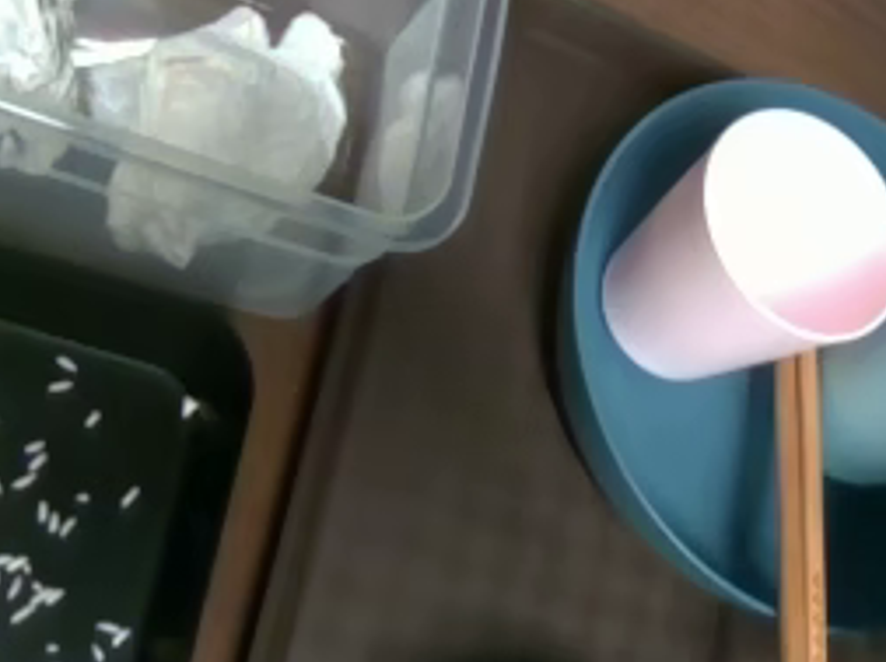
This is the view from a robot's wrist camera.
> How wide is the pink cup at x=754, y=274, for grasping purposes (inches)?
Looks like 2.7 in.
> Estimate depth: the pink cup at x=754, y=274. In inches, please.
That's 13.9 in.
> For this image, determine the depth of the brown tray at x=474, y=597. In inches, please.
Looks like 14.9 in.
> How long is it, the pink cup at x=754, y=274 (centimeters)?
Around 9.8 cm, longest side.
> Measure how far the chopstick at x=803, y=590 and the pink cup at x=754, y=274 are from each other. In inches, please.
I get 4.0 in.
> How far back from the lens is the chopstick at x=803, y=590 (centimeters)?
Around 36.5 cm.
